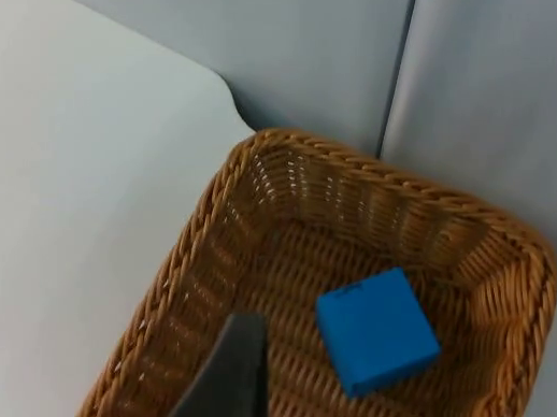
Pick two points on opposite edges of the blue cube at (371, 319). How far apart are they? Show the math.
Real size ≈ 5.5 cm
Opposite edges: (356, 283), (396, 379)
Size in pixels = √((396 - 356)² + (379 - 283)²) = 104 px
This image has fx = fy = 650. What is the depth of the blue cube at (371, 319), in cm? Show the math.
Depth = focal length · real size / size in pixels = 650 · 5.5 / 104 = 34.4 cm
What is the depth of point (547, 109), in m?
0.330
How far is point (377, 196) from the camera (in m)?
0.388
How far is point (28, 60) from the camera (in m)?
0.510
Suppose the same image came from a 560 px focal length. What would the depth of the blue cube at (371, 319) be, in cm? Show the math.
Depth = focal length · real size / size in pixels = 560 · 5.5 / 104 = 29.6 cm
